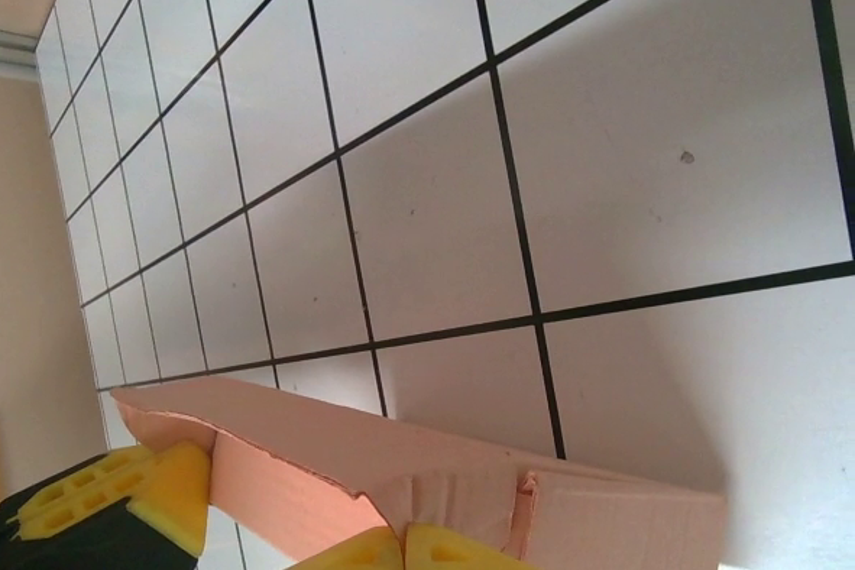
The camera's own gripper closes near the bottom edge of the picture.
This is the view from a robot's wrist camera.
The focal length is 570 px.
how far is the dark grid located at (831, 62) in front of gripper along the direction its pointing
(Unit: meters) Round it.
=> 0.10 m.
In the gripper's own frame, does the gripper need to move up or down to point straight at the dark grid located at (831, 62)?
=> Up.
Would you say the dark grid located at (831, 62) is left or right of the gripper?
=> Right.
